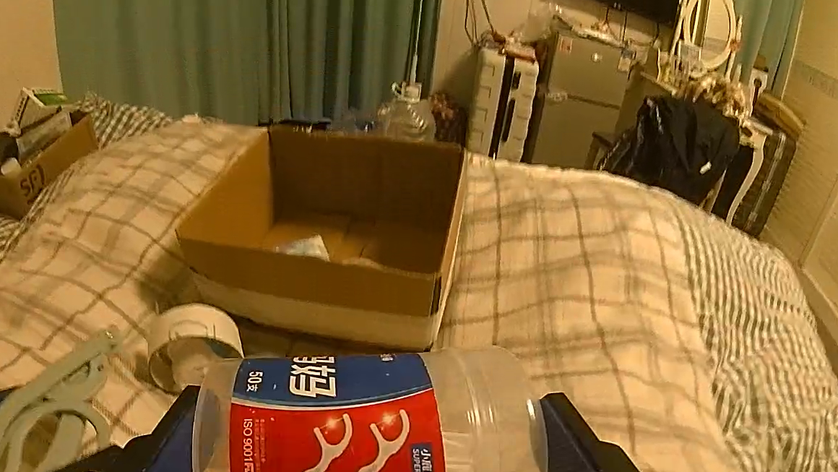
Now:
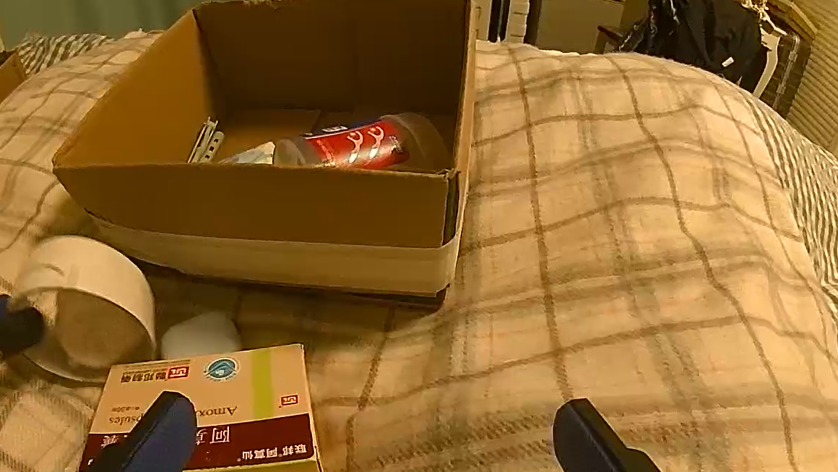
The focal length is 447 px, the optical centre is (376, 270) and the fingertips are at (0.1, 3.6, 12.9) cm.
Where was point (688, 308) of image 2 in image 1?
[582, 365]
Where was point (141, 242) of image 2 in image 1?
[230, 297]
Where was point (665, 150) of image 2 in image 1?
[592, 263]
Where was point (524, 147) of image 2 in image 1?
[494, 257]
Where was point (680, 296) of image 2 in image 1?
[579, 359]
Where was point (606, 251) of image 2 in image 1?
[535, 330]
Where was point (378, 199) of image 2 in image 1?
[391, 287]
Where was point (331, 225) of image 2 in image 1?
[363, 300]
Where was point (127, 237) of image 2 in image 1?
[221, 292]
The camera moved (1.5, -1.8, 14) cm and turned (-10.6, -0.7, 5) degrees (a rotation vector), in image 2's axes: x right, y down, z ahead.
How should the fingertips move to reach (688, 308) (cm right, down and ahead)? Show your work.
In image 1: (582, 365)
Lens distortion: too large to triangulate
Estimated depth ≈ 17.1 cm
Right of the camera ≈ 14.6 cm
Down from the camera ≈ 1.7 cm
Offset = (right, down, depth) - fingertips = (14.6, 1.7, 17.1) - (0.1, 3.6, 12.9) = (14.5, -1.9, 4.2) cm
Between the fingers? no
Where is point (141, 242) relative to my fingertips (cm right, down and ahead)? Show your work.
In image 1: (230, 297)
Lens distortion: too large to triangulate
Estimated depth ≈ 23.1 cm
Right of the camera ≈ -13.6 cm
Down from the camera ≈ -1.6 cm
Offset = (right, down, depth) - fingertips = (-13.6, -1.6, 23.1) - (0.1, 3.6, 12.9) = (-13.7, -5.2, 10.2) cm
Between the fingers? no
